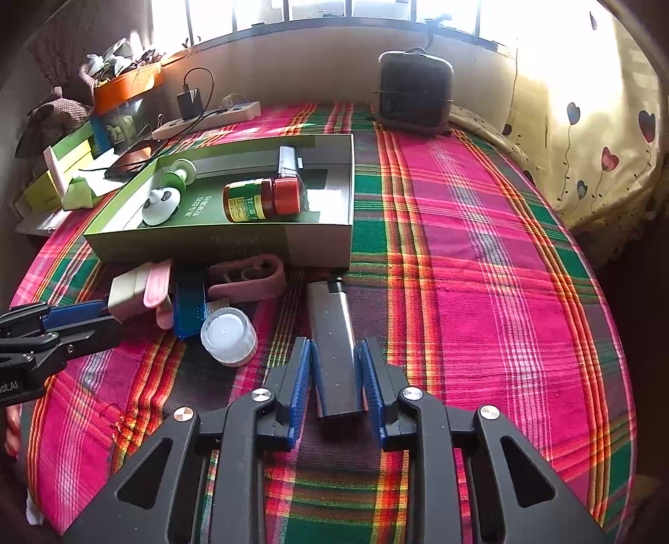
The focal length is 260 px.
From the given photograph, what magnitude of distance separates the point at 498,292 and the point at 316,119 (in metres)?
0.394

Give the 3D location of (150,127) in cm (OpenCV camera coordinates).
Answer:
(-51.1, -43.0, 48.8)

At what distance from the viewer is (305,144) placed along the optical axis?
0.762ft

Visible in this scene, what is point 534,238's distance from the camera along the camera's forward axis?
0.599 feet

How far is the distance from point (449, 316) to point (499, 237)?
0.330 ft

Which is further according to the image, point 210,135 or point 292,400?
point 210,135

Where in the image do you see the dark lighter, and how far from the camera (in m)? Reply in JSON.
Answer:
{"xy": [333, 335], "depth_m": 0.119}

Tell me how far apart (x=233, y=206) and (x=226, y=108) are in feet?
1.341

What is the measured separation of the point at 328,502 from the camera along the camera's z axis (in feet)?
0.263

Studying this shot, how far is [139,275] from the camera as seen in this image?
0.137 m

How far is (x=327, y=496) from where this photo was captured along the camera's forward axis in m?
0.082

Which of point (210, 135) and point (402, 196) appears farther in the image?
point (210, 135)

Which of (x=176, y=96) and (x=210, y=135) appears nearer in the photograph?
(x=210, y=135)

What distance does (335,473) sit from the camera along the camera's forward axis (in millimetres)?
89

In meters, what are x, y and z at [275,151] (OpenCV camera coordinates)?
(-0.060, -0.134, 0.238)

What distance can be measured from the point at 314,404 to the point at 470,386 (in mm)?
79

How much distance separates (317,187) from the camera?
221 mm

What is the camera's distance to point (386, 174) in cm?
24.1
